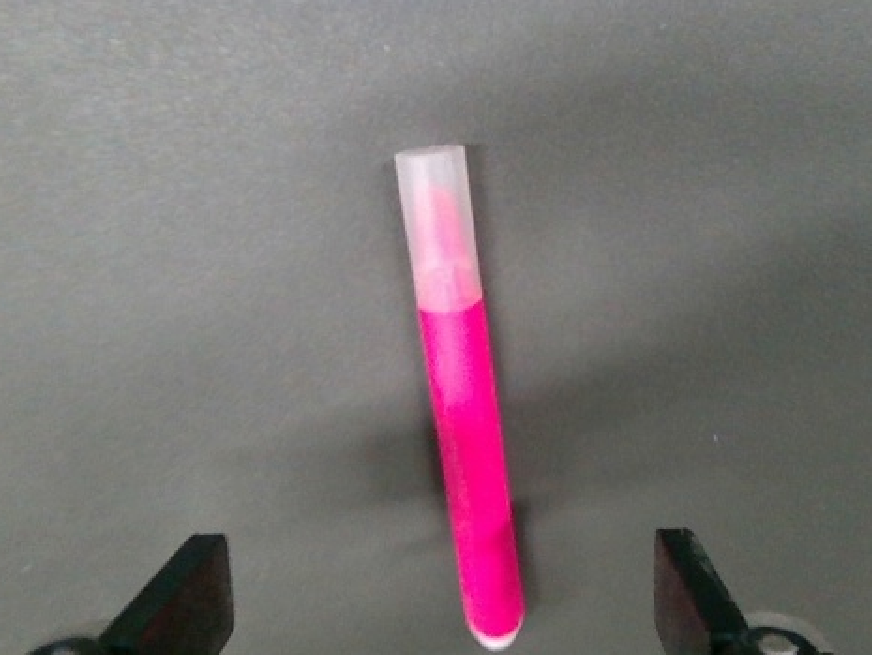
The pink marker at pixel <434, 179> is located 9.0 cm from the end effector's fingertips.
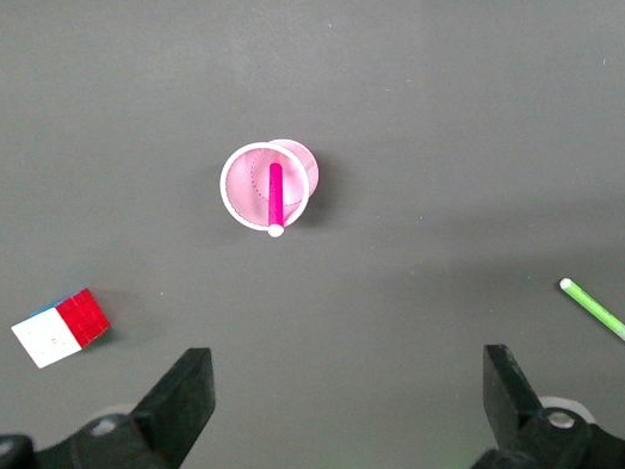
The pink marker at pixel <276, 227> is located 30.8 cm from the end effector's fingertips.
